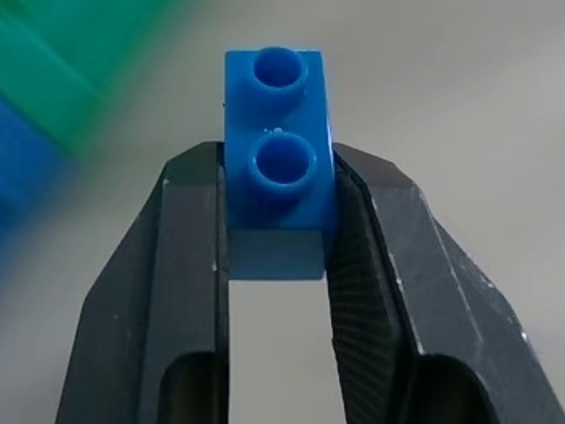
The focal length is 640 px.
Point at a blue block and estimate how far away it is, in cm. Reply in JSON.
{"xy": [277, 156], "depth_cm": 8.6}
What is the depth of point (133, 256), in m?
0.070
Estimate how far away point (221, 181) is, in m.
0.082
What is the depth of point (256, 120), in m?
0.092
